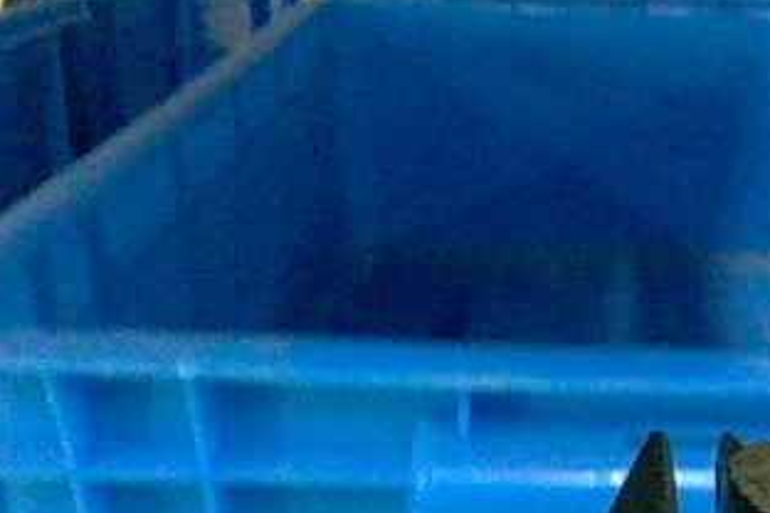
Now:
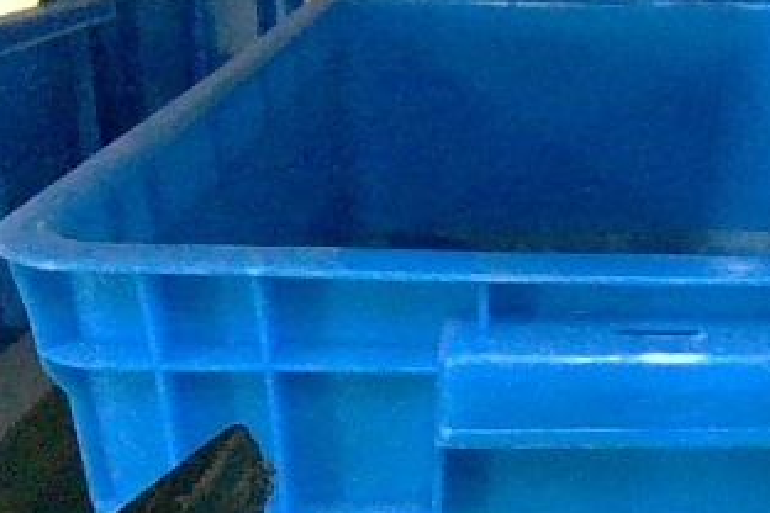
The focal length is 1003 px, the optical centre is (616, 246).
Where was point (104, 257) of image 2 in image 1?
[12, 349]
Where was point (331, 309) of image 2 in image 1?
[283, 412]
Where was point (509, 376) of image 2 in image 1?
[494, 498]
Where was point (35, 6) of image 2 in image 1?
out of view
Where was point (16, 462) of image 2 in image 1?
out of view
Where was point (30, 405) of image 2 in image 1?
out of view
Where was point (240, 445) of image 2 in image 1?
on the gripper
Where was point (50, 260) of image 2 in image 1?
out of view
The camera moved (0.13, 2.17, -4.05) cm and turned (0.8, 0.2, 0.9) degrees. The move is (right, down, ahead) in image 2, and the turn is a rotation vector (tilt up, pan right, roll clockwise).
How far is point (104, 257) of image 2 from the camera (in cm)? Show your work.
Match in image 1: (12, 349)
Lens distortion: small
Corrected for the turn = (12, 349) rotated by (-0.8, -0.2, -0.9) degrees = (8, 373)
Shift in y = 373 - 257 = 116 px
Pixels from centre = 373 - 246 = 127 px
Depth = (focal length × move down - pixels from centre × move ahead) / shift = (1003 × 2.17 - 127 × (-4.05)) / 116 = (2176.51 - (-514.35)) / 116 = 2690.86 / 116 = 23.2 cm
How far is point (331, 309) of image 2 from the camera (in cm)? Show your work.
Match in image 1: (283, 412)
Lens distortion: small
Corrected for the turn = (283, 412) rotated by (-0.8, -0.2, -0.9) degrees = (281, 432)
Shift in y = 432 - 309 = 123 px
Pixels from centre = 432 - 246 = 186 px
Depth = (focal length × move down - pixels from centre × move ahead) / shift = (1003 × 2.17 - 186 × (-4.05)) / 123 = (2176.51 - (-753.3)) / 123 = 2929.81 / 123 = 23.8 cm
